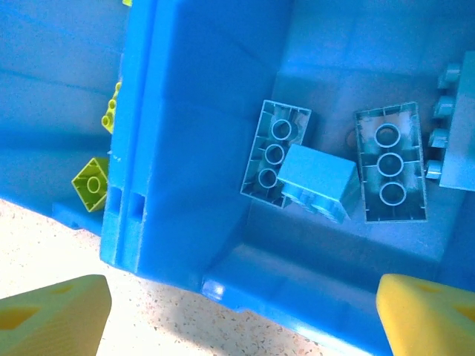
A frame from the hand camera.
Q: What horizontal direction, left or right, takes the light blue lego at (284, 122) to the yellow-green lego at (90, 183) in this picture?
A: Left.
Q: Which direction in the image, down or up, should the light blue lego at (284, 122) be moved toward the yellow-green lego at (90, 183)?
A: Down.
